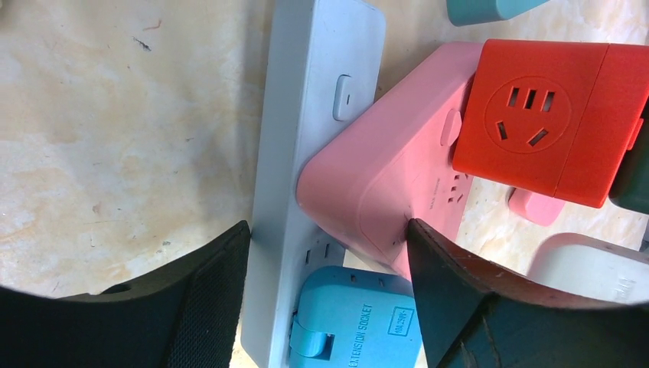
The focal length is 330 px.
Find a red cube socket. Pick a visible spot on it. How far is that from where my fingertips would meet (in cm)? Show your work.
Where the fingertips would meet: at (330, 227), depth ≈ 14.9 cm
Red cube socket: at (551, 115), depth ≈ 12.9 cm
Forward = object depth − fingertip depth = 12.9 − 14.9 = -2.0 cm
Right of the fingertips ≈ 8.7 cm
Down from the fingertips ≈ -4.6 cm
Total distance = √(forward² + right² + down²) = √((-2.0)² + 8.7² + (-4.6)²) = 10.0 cm
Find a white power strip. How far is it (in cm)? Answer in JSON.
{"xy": [306, 138], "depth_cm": 12.6}
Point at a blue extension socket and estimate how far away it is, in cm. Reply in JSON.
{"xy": [360, 322], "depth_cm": 14.3}
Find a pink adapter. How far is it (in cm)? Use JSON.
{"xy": [383, 175], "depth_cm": 11.9}
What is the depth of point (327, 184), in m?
0.12
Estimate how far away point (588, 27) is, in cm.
24.9
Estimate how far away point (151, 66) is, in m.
0.13
